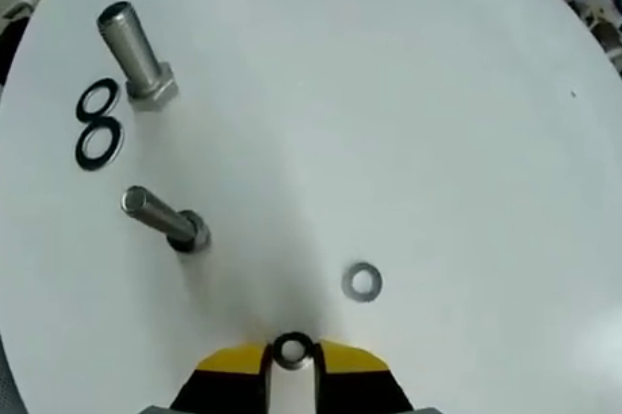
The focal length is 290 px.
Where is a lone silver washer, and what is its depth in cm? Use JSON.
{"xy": [363, 282], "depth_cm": 12.9}
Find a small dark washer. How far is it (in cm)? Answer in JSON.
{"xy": [292, 351], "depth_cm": 12.1}
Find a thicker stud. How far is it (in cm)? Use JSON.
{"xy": [131, 53], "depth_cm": 10.8}
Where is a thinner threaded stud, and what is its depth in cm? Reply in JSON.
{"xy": [165, 218], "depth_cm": 8.8}
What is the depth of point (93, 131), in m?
0.14
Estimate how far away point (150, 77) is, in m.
0.13
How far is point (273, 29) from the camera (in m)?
0.17
